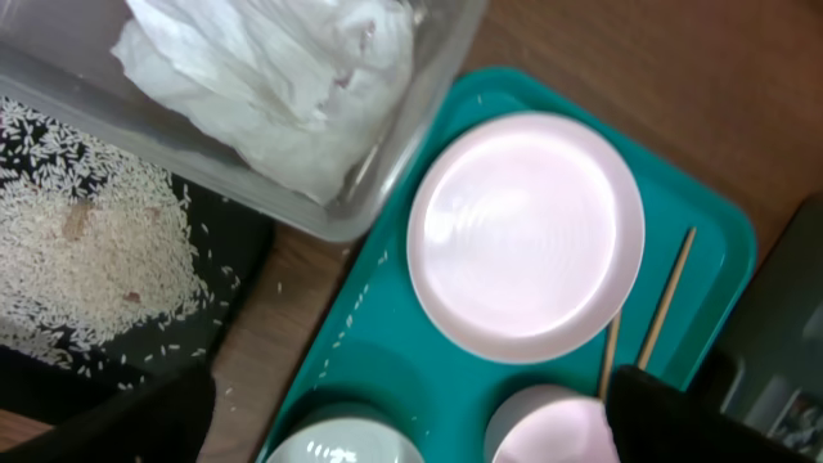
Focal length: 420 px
Q: I want to know how far the pale pink plate located at 527,230 is from the camera.
A. 236.5 centimetres
B. 63.5 centimetres
C. 32.9 centimetres
D. 122.5 centimetres
A: C
Q: From this vantage point, how far off is the teal tray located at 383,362?
A. 32.8 centimetres
B. 69.8 centimetres
A: A
Q: Would the gripper have to move left or right to meet the teal tray?
A. left
B. right
A: A
Q: Looking at this frame, should the TCP go left to align with the pale pink plate located at 527,230?
A. No
B. Yes
A: A
